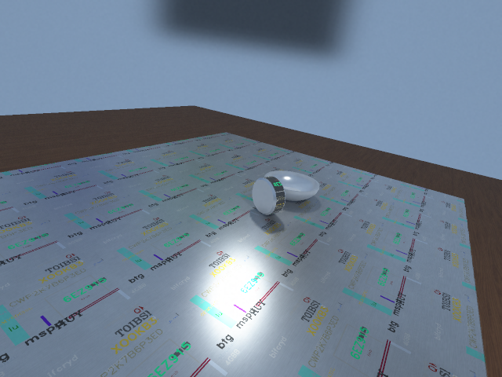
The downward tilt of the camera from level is 23°.
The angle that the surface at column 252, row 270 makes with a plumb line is 90°.
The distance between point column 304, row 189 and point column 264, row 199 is 0.204 m.
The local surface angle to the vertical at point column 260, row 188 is 0°.
